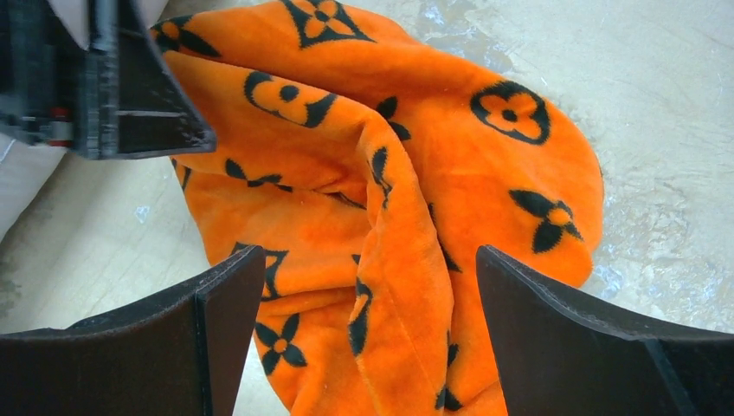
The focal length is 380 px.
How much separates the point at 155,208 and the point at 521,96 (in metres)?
0.344

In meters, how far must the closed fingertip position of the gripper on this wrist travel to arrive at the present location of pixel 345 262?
0.136

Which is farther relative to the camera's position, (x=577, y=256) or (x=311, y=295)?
(x=311, y=295)

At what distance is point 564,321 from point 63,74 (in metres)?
0.232

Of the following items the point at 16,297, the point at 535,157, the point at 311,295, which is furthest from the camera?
the point at 16,297

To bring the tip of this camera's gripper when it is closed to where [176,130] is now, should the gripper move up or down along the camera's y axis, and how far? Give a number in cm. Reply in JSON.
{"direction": "up", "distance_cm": 6.6}

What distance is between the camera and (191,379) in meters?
0.090

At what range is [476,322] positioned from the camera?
0.246 m

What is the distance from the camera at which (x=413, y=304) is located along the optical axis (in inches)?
8.65

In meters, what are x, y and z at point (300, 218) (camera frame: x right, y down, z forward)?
(-0.060, 0.004, 0.308)

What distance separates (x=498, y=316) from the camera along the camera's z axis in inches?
4.86

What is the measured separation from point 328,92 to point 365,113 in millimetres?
29

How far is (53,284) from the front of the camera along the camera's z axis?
366 millimetres

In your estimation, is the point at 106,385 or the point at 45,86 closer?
the point at 106,385

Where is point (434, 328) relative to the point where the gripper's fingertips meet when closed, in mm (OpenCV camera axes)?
(37, 52, 71)

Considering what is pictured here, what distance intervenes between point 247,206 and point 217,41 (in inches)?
4.99

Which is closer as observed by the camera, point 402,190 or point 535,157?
point 402,190

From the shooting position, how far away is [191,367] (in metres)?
0.090

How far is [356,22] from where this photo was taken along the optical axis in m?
0.269

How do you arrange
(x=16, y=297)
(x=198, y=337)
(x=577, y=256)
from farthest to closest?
(x=16, y=297) → (x=577, y=256) → (x=198, y=337)

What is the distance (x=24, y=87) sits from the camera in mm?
168

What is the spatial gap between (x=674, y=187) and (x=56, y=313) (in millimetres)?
582

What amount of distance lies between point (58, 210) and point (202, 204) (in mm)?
180

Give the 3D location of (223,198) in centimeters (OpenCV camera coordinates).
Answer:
(-12.7, -1.3, 31.8)

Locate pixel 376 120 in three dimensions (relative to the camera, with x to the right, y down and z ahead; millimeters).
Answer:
(2, -62, 249)

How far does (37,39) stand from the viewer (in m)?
0.168

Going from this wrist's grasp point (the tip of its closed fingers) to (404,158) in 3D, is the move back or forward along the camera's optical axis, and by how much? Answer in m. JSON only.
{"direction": "forward", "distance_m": 0.087}
